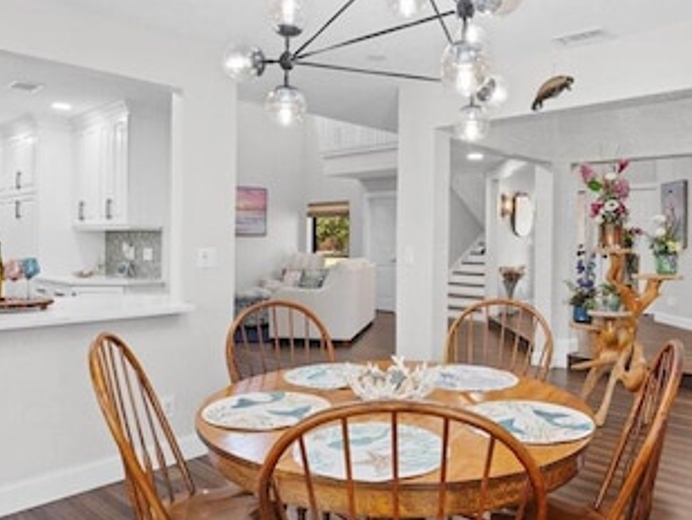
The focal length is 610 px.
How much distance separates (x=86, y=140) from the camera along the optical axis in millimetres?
6086

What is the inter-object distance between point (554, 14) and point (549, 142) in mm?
3244

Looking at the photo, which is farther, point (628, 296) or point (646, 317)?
point (646, 317)

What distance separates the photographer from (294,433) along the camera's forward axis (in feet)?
3.76

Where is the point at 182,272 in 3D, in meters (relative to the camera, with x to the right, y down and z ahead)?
(-0.95, 0.06, 3.78)

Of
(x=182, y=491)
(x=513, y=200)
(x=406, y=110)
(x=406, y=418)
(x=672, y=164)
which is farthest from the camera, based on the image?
(x=513, y=200)

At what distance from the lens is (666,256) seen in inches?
169

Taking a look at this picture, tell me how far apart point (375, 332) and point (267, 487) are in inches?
296

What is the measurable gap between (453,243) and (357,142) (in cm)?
276

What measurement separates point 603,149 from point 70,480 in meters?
5.29

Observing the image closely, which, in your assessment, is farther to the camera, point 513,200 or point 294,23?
point 513,200

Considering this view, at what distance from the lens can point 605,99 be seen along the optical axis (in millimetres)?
3441

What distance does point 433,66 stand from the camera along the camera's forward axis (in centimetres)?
396

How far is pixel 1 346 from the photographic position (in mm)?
3166

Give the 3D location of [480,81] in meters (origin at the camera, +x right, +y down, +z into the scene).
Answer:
(0.46, -0.60, 1.99)

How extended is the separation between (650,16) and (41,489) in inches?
155

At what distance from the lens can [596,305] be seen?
4.51 meters

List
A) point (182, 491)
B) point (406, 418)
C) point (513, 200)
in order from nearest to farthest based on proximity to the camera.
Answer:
point (406, 418) → point (182, 491) → point (513, 200)

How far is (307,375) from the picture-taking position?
241cm

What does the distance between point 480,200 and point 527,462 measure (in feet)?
33.1

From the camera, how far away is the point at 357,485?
4.35 ft

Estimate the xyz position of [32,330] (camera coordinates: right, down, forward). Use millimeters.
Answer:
(-1545, 344, 3258)

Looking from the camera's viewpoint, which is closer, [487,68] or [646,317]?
[487,68]
